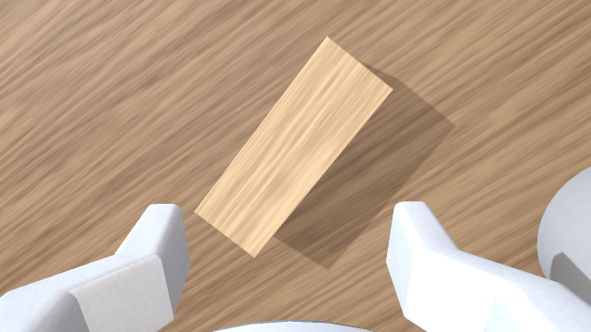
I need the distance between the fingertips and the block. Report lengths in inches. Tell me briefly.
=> Straight-line range from the fingertips to the block: 2.2 in.
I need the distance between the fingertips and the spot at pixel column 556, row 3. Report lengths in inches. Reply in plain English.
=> Straight-line range from the fingertips to the spot at pixel column 556, row 3: 6.2 in.
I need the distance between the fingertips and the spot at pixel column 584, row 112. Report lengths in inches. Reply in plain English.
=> Straight-line range from the fingertips to the spot at pixel column 584, row 112: 6.1 in.
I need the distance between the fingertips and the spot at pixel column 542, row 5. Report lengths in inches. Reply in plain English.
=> Straight-line range from the fingertips to the spot at pixel column 542, row 5: 6.0 in.
